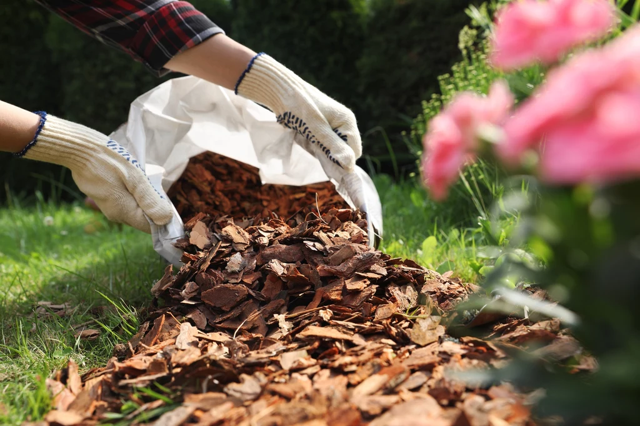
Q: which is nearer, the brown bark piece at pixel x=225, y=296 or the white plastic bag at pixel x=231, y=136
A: brown bark piece
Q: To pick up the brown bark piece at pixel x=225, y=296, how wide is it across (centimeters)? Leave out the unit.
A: 3.1
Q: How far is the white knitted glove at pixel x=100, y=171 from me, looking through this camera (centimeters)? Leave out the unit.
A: 93.4
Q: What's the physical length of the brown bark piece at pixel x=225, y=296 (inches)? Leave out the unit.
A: 2.1
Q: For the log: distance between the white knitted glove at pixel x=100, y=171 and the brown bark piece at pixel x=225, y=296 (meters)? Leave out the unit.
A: 0.259
